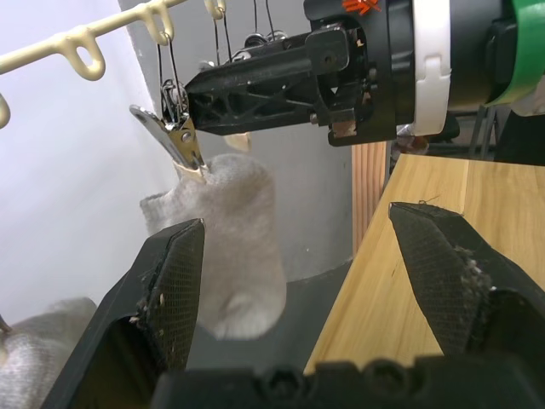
### How far away does the spot at pixel (519,231) sit from the point where this was shot?
roughly 42.8 centimeters

### Given the spot at pixel (529,171) and the spot at pixel (150,296), return the one farther from the camera.
the spot at pixel (529,171)

### Find the distance between the spot at pixel (490,260) and the camera.
roughly 6.8 centimeters

### Work out which of the spot at pixel (427,90) and the spot at pixel (185,327) is closer to the camera.
the spot at pixel (185,327)

